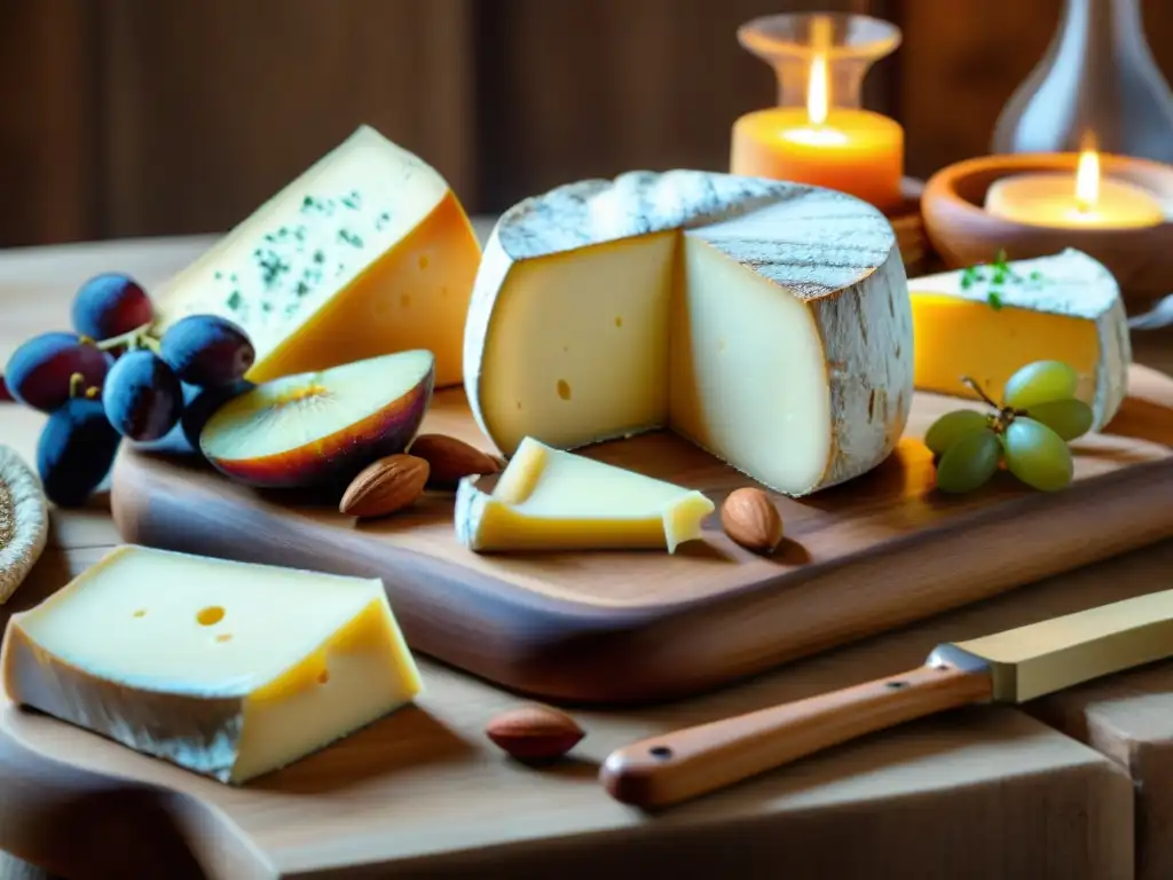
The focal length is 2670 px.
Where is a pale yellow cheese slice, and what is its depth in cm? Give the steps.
Pixel: (575, 505)
Opposite edges: (457, 501), (711, 510)
Size in pixels = sqrt((711 - 457)**2 + (510 - 501)**2) = 254 px
True size ~ 6.4 cm
Depth = focal length * true size / size in pixels = 2670 * 6.4 / 254 = 67.3 cm
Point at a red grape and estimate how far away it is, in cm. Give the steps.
Pixel: (76, 450)
Opposite edges: (60, 505), (89, 399)
Size in pixels = sqrt((89 - 60)**2 + (505 - 399)**2) = 110 px
True size ~ 3.1 cm
Depth = focal length * true size / size in pixels = 2670 * 3.1 / 110 = 75.2 cm
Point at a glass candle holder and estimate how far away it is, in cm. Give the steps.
Pixel: (821, 107)
Opposite edges: (797, 13), (842, 191)
Size in pixels = sqrt((842 - 797)**2 + (191 - 13)**2) = 184 px
True size ~ 6.4 cm
Depth = focal length * true size / size in pixels = 2670 * 6.4 / 184 = 92.9 cm
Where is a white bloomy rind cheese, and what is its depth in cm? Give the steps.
Pixel: (697, 323)
Opposite edges: (472, 301), (912, 344)
Size in pixels = sqrt((912 - 472)**2 + (344 - 301)**2) = 442 px
True size ~ 12.3 cm
Depth = focal length * true size / size in pixels = 2670 * 12.3 / 442 = 74.3 cm
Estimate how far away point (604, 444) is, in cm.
76.1
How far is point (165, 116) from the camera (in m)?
1.101
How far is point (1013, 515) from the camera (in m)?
0.698
